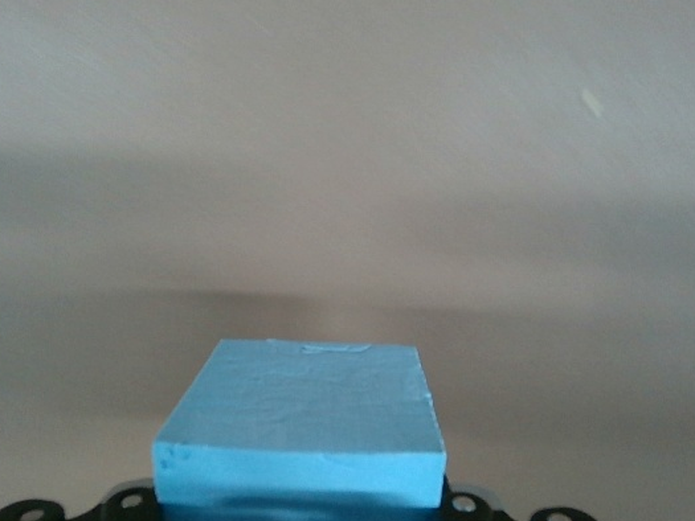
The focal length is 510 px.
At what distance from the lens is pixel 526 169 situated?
0.736 ft

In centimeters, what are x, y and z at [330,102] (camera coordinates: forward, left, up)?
(21.8, 0.7, 6.6)

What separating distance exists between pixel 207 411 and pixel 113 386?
0.148m

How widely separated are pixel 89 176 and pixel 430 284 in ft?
0.519

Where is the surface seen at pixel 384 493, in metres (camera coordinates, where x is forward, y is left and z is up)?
(0.111, -0.008, -0.051)

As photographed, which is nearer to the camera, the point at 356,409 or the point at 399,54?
the point at 356,409

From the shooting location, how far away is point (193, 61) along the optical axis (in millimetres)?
215

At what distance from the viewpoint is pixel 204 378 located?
13.5 centimetres

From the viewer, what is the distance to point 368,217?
228mm

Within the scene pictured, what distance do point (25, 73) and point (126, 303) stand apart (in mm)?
105

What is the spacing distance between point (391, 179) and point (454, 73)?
5.0cm

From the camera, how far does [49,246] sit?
22.9 centimetres

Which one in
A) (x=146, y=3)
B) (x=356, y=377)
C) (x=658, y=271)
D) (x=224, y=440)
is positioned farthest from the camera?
(x=658, y=271)

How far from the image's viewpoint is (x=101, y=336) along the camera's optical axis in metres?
0.237

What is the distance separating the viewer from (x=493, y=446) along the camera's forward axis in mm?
250

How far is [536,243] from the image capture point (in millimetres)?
231

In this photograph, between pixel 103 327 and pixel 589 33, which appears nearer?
pixel 589 33

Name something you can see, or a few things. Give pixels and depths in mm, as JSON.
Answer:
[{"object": "blue block", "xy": [302, 421], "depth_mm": 119}]
